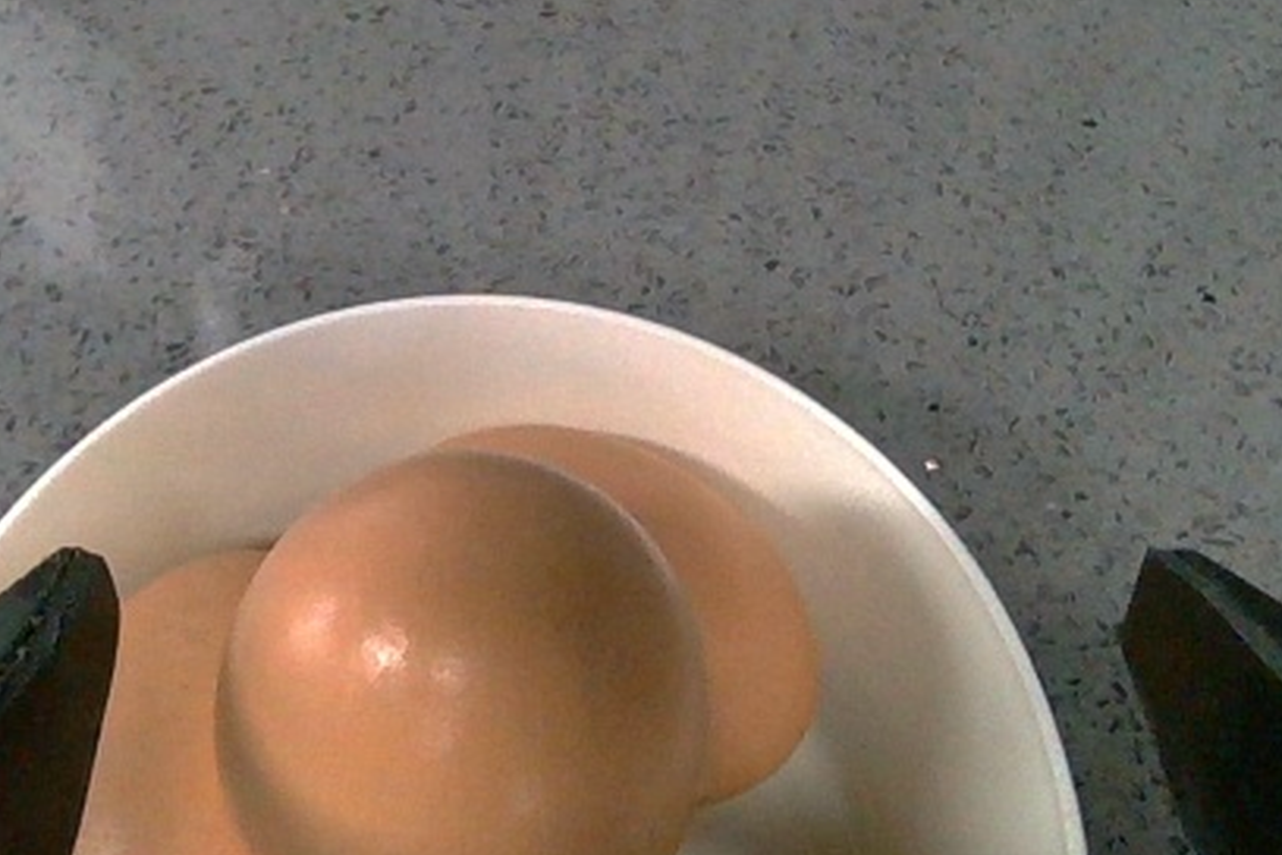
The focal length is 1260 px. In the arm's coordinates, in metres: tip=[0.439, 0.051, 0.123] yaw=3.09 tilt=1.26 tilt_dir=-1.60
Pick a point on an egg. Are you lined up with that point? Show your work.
Egg: pixel (457, 699)
Spot straight below the gripper: (591, 585)
Gap right in the image ≈ -0.009 m
Gap up in the image ≈ -0.012 m
Image right, in the arm's axes = (cos(yaw), sin(yaw)) = (cos(3.09), sin(3.09)) = (-0.999, 0.052)
Image up, in the arm's axes = (-sin(yaw), cos(yaw)) = (-0.052, -0.999)
Move = gap right × image right + gap up × image up = -0.009 × (-0.999, 0.052) + (-0.012) × (-0.052, -0.999) = (0.010, 0.012) m
Target = tip + move = (0.439, 0.051) + (0.010, 0.012) = (0.449, 0.063) m
Length of the move = √(0.010² + 0.012²) = 0.016 m
Lined up (within 0.02 m)? 0.016 < 0.02, so yes
